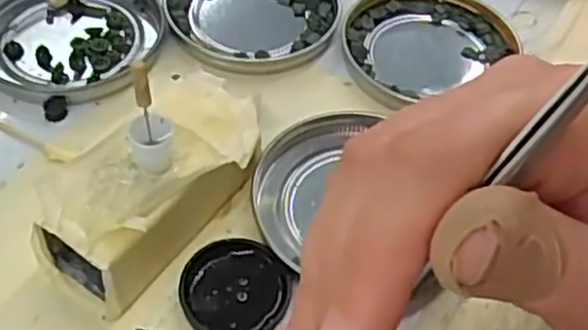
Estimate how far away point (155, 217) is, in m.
0.23
